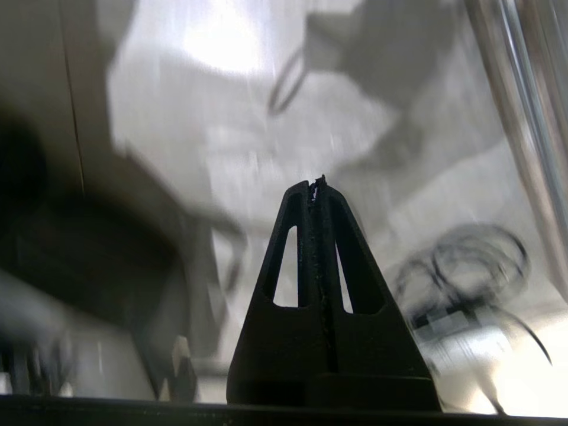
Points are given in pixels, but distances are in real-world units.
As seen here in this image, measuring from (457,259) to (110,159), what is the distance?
0.556m

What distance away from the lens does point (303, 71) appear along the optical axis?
1.482 feet

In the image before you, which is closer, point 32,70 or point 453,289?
point 32,70

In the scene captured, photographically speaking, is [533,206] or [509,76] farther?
[533,206]

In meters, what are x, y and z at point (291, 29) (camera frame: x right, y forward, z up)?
(0.007, 0.421, 0.204)

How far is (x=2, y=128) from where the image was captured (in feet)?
1.507

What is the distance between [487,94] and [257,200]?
0.328m

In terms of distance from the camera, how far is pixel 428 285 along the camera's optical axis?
0.671 meters

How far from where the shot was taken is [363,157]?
1.717 ft

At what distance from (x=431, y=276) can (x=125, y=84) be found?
55.5cm

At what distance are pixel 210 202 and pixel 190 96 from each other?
0.550ft

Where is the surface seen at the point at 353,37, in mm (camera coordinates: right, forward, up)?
(77, 426, 196)

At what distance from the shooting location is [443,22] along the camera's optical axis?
1.352ft

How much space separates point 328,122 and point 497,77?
7.72 inches

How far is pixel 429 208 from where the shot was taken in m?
0.571

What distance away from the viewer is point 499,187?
54.1 cm

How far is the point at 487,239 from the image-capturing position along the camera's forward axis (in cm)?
60.1

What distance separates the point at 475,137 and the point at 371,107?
0.469 ft

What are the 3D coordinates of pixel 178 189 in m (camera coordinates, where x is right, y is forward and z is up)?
(-0.156, 0.558, 0.036)

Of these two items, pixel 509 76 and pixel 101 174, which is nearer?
pixel 509 76

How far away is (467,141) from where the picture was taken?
49.9 cm
